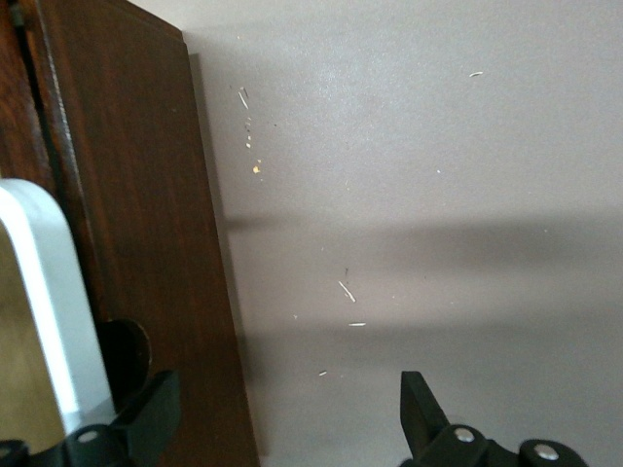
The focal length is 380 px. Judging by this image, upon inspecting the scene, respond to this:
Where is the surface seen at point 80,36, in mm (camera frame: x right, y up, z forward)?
(-100, 86, 160)

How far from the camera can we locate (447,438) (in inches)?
4.04

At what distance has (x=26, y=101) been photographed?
0.466 feet

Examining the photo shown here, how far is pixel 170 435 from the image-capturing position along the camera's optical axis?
0.142 meters

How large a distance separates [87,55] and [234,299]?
17.4 centimetres

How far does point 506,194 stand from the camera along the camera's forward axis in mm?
217

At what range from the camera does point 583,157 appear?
0.665 ft

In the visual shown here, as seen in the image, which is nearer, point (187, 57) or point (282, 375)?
point (187, 57)

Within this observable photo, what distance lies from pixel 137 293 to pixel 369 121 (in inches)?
6.30

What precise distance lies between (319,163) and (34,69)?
14.8cm

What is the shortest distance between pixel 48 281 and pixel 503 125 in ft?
0.730

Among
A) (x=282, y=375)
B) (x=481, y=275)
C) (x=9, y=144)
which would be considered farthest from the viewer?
(x=282, y=375)

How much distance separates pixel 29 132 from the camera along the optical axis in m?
0.142

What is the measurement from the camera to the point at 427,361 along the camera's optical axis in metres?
0.250

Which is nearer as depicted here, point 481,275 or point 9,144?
point 9,144

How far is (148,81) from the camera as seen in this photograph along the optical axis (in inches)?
7.91

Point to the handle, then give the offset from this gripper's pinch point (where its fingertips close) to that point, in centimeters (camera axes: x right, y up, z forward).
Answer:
[49, 293], offset (-6.8, 4.6, -5.4)

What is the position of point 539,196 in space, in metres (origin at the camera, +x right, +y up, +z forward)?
(0.128, 0.024, 0.212)
